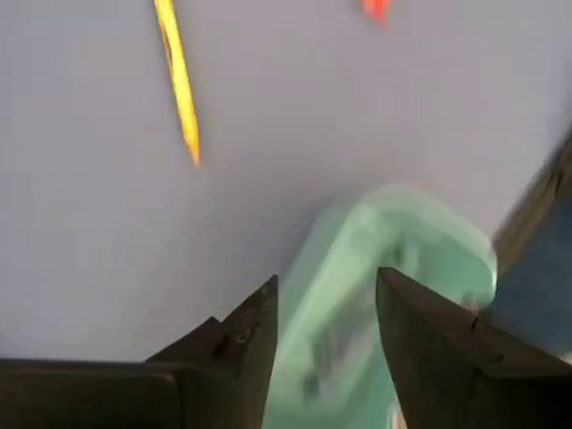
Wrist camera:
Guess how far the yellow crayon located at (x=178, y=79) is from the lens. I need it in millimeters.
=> Approx. 204 mm
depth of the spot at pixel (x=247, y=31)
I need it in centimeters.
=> Approx. 21.8 cm
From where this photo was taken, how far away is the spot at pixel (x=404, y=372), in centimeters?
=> Approx. 8.4 cm
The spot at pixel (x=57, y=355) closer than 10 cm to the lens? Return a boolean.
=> False
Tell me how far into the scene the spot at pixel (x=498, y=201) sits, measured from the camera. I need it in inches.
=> Approx. 11.5 in
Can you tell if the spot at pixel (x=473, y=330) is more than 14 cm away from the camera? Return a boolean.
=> False
